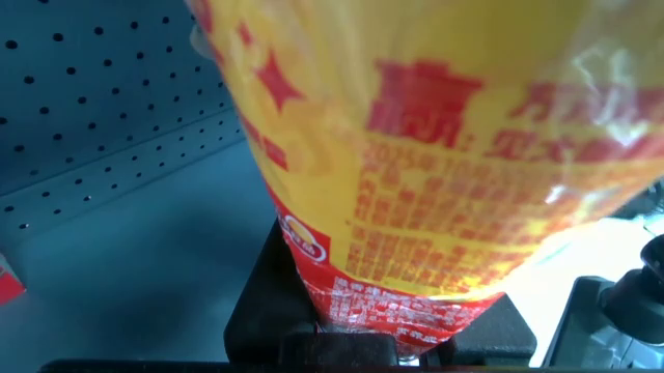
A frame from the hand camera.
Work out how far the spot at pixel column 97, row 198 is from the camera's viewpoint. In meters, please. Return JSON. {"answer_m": 0.325}
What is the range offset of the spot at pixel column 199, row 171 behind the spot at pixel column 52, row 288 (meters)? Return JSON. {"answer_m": 0.117}
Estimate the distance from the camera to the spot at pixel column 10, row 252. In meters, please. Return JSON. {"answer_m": 0.284}
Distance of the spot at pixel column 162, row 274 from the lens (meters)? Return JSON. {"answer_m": 0.299}
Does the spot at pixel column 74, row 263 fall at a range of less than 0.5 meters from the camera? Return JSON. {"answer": true}
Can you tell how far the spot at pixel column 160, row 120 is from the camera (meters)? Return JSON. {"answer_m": 0.326}
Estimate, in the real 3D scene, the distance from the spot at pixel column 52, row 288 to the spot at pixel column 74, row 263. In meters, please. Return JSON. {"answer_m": 0.024}
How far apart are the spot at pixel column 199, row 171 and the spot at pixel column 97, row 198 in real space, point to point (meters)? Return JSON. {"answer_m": 0.104}
